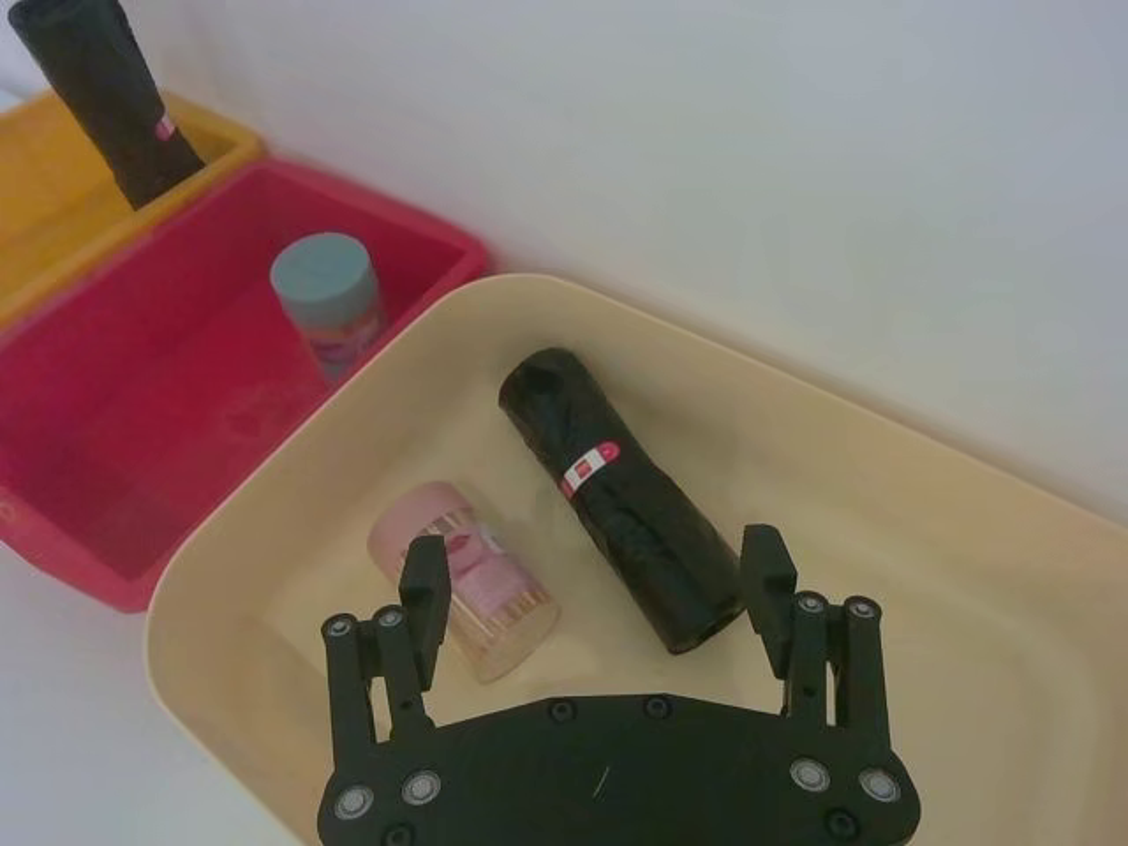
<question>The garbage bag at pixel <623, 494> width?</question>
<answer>approx. 44 millimetres</answer>
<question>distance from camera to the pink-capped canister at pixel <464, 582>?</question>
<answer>approx. 295 millimetres</answer>
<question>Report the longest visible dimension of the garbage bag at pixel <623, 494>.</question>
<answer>approx. 161 millimetres</answer>
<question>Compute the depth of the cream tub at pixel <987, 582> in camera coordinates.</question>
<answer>approx. 302 millimetres</answer>
